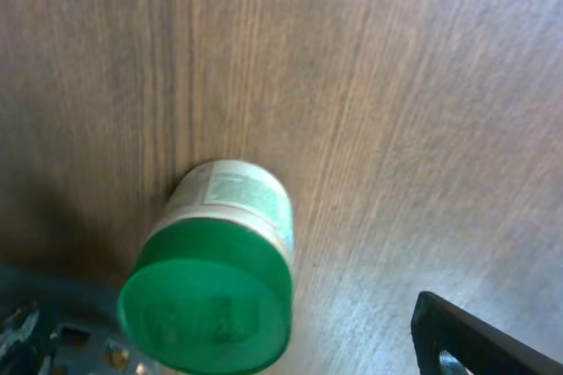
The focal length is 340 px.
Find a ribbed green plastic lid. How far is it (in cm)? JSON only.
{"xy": [204, 302], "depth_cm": 12.0}
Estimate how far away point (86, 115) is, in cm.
18.1
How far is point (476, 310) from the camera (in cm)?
21.4
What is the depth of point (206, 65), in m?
0.161
